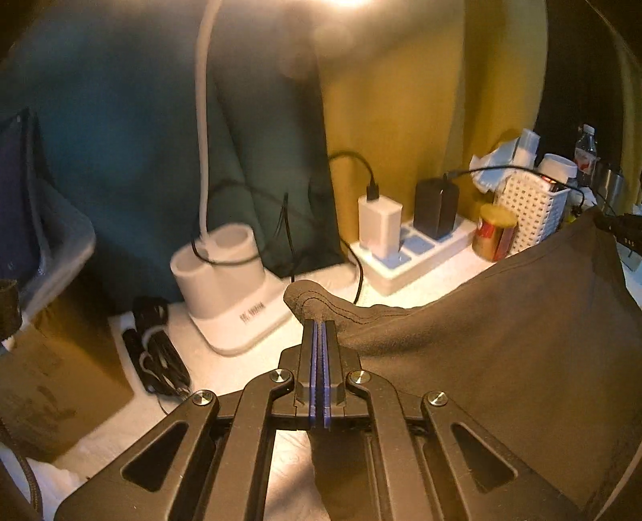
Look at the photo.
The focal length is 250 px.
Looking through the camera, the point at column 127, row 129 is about 0.128 meters away.
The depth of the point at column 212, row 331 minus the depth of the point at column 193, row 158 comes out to 0.047 meters.
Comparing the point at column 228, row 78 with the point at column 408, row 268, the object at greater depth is the point at column 408, row 268.
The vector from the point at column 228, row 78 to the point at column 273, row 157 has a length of 0.087 meters.
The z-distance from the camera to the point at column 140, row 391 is 0.169 meters.
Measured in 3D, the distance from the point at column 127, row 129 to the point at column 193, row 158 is 0.067 meters.
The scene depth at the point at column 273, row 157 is 0.209 meters.
